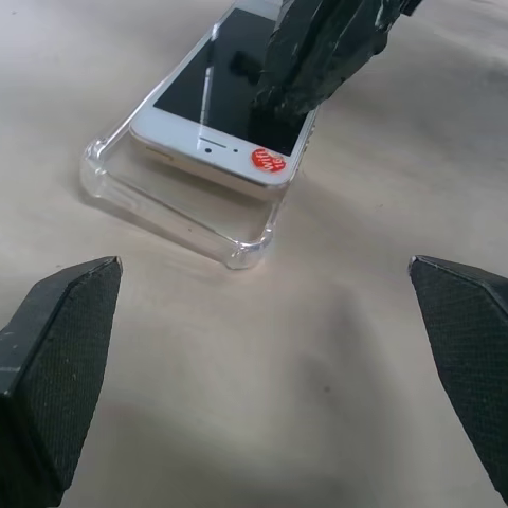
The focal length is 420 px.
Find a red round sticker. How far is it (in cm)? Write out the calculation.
Location: (267, 161)
Edges: (252, 154), (282, 168)
Span in pixels = √((282 − 252)² + (168 − 154)²) = 33 px
Physical span ≈ 1.1 cm
Distance from the camera = focal length × physical span / span in pixels = 420 × 1.1 / 33 = 14.0 cm
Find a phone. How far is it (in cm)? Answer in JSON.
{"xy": [199, 124], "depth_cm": 14.3}
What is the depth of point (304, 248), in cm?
13.3
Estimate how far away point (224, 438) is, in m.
0.09
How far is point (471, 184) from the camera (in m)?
0.17
